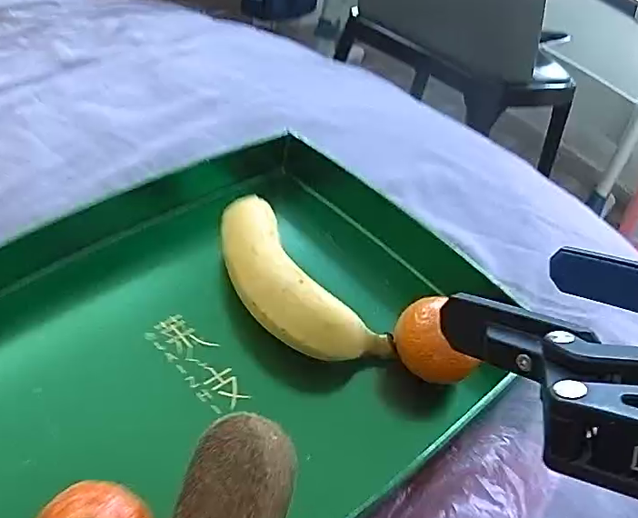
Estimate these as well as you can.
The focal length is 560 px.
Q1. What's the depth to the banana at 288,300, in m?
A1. approximately 0.265 m

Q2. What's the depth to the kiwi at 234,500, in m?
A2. approximately 0.186 m

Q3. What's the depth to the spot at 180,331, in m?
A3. approximately 0.275 m

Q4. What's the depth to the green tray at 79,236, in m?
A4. approximately 0.296 m

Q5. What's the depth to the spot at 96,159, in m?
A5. approximately 0.371 m

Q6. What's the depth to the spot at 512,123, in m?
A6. approximately 1.692 m

